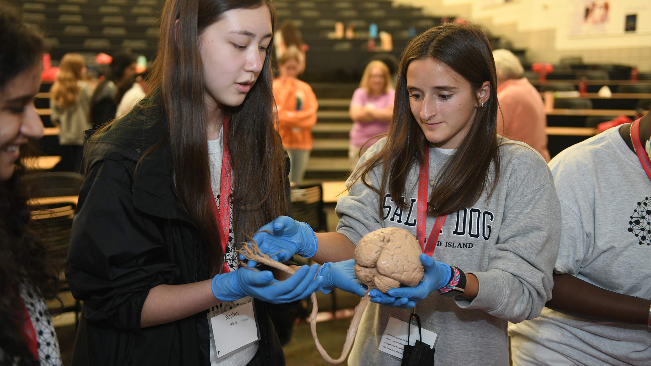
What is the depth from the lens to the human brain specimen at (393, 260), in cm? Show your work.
Edges: (354, 266), (423, 266)
Actual span across the view ≈ 17.1 cm
Apparent span = 423 - 354 = 69 px
Focal length ≈ 470 px
Depth = focal length × actual span / apparent span = 470 × 17.1 / 69 = 116.5 cm
